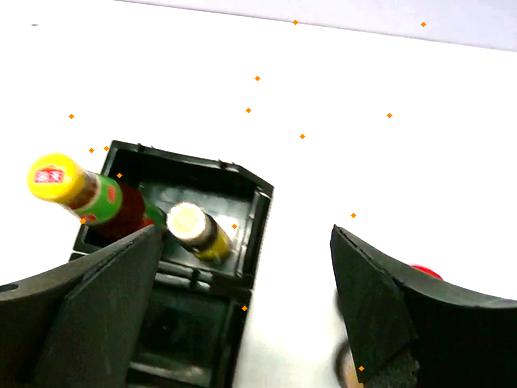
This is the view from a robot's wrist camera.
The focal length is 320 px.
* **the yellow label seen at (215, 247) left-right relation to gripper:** Left
